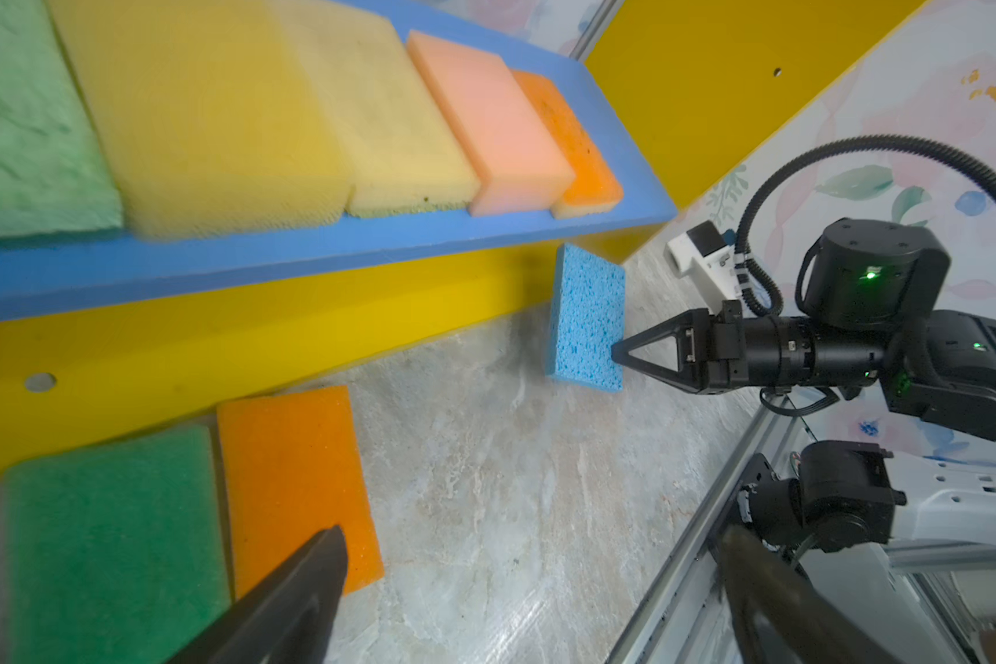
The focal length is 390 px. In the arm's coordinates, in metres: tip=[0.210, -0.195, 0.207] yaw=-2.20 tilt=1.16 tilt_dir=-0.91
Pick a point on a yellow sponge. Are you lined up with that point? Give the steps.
Yellow sponge: pixel (225, 155)
Spot straight below the gripper: (348, 593)
Gap right in the picture ≈ -0.101 m
Gap up in the picture ≈ 0.107 m
Picture right, in the arm's axes = (cos(yaw), sin(yaw)) = (cos(-2.20), sin(-2.20)) = (-0.589, -0.808)
Picture up, in the arm's axes = (-sin(yaw), cos(yaw)) = (0.808, -0.589)
Move = gap right * picture right + gap up * picture up = -0.101 * (-0.589, -0.808) + 0.107 * (0.808, -0.589) = (0.146, 0.019) m
Target = tip + move = (0.210, -0.195) + (0.146, 0.019) = (0.356, -0.176) m
Distance to move = sqrt(0.146^2 + 0.019^2) = 0.147 m
Lined up (within 0.02 m)? 0.147 >= 0.02, so no
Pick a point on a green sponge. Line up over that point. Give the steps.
Green sponge: pixel (117, 580)
Spot straight below the gripper: (348, 593)
Gap right in the picture ≈ -0.102 m
Gap up in the picture ≈ 0.002 m
Picture right, in the arm's axes = (cos(yaw), sin(yaw)) = (cos(-2.20), sin(-2.20)) = (-0.589, -0.808)
Picture up, in the arm's axes = (-sin(yaw), cos(yaw)) = (0.808, -0.589)
Move = gap right * picture right + gap up * picture up = -0.102 * (-0.589, -0.808) + 0.002 * (0.808, -0.589) = (0.062, 0.081) m
Target = tip + move = (0.210, -0.195) + (0.062, 0.081) = (0.272, -0.114) m
Distance to move = sqrt(0.062^2 + 0.081^2) = 0.102 m
Lined up before the move (within 0.02 m)? 0.102 >= 0.02, so no
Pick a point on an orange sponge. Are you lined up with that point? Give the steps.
Orange sponge: pixel (287, 438)
Spot straight below the gripper: (348, 593)
Gap right in the picture ≈ -0.056 m
Gap up in the picture ≈ 0.072 m
Picture right, in the arm's axes = (cos(yaw), sin(yaw)) = (cos(-2.20), sin(-2.20)) = (-0.589, -0.808)
Picture up, in the arm's axes = (-sin(yaw), cos(yaw)) = (0.808, -0.589)
Move = gap right * picture right + gap up * picture up = -0.056 * (-0.589, -0.808) + 0.072 * (0.808, -0.589) = (0.091, 0.003) m
Target = tip + move = (0.210, -0.195) + (0.091, 0.003) = (0.301, -0.192) m
Distance to move = sqrt(0.091^2 + 0.003^2) = 0.091 m
Lined up (within 0.02 m)? 0.091 >= 0.02, so no
